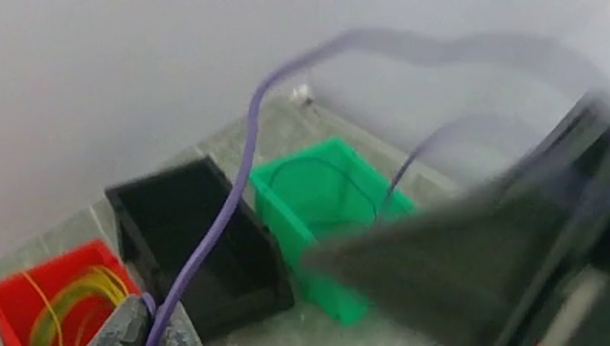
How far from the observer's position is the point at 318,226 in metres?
0.747

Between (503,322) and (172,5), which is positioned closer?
(503,322)

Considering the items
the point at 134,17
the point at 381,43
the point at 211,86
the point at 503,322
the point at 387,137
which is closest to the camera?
the point at 503,322

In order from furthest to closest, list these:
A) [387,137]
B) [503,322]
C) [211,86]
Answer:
[387,137], [211,86], [503,322]

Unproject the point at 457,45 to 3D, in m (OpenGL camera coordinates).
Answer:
(0.165, 0.141, -0.802)

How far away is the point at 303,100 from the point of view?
955 mm

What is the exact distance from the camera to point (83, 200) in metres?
0.727

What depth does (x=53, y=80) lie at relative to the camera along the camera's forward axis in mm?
620

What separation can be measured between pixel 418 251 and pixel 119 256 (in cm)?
49.6

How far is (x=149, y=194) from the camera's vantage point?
2.201ft

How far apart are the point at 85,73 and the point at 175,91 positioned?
0.137m

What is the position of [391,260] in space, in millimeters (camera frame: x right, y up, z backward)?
(31, -33, -259)

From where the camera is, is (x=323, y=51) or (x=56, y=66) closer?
(x=56, y=66)

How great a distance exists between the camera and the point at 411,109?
881 mm

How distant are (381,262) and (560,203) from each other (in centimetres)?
6.4

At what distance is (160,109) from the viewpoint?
76.2 cm

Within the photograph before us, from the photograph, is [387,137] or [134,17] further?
[387,137]

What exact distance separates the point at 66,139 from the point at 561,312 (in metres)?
0.554

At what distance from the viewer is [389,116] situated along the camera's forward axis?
90.7cm

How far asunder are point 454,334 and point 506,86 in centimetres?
57.7

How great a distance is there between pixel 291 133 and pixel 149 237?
0.847 feet

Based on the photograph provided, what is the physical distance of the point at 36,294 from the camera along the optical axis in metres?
0.556

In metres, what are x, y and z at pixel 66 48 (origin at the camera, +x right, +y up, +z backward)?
(-0.227, 0.120, -0.616)
